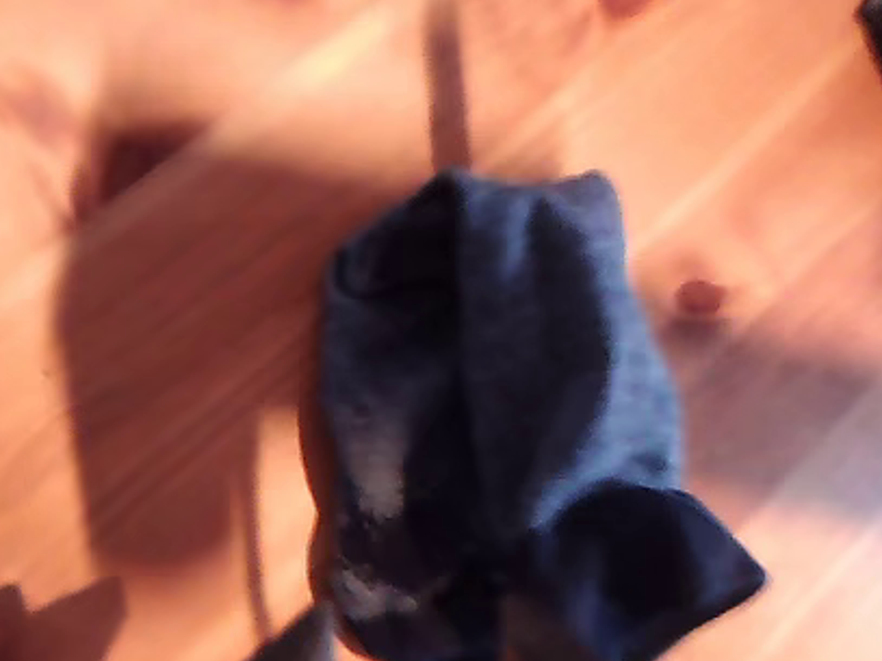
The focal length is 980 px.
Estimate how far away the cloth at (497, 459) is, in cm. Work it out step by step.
Real size ~ 10.3 cm
Opposite edges: (400, 209), (559, 617)
Size in the image = sqrt((559 - 400)**2 + (617 - 209)**2) = 438 px
Distance from the camera = focal length * real size / size in the image = 980 * 10.3 / 438 = 23.0 cm
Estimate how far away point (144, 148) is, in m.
0.228
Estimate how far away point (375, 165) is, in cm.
25.1
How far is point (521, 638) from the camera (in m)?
0.122
